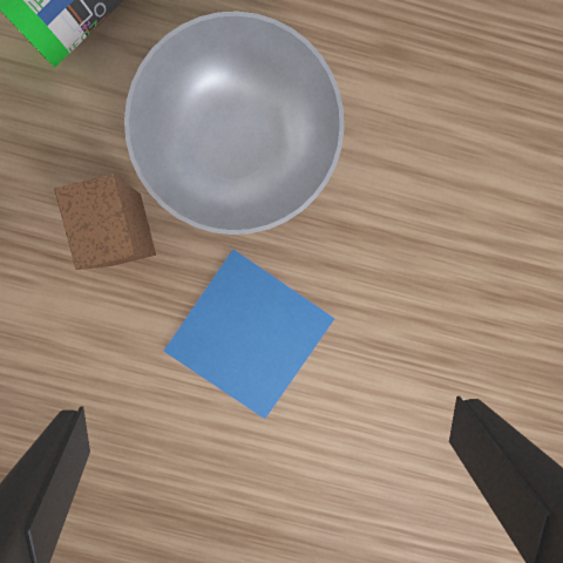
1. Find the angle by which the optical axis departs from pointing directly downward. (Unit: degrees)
7
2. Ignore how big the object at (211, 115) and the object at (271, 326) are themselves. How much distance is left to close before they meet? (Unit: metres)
0.028
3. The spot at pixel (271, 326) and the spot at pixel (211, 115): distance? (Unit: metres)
0.165
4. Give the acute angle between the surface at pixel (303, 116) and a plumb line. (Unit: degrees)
44
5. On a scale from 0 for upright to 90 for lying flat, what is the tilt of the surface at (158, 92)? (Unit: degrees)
32
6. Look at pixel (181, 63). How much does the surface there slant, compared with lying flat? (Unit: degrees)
58
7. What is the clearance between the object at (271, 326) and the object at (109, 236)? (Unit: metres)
0.045
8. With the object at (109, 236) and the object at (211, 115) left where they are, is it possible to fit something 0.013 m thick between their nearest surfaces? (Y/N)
N
